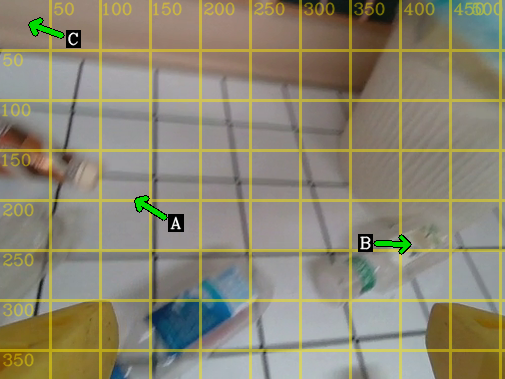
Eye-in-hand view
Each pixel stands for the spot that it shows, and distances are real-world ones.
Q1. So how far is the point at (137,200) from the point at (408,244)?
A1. approximately 29.9 cm

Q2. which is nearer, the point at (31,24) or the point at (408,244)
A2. the point at (408,244)

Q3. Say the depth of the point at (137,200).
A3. approximately 44.1 cm

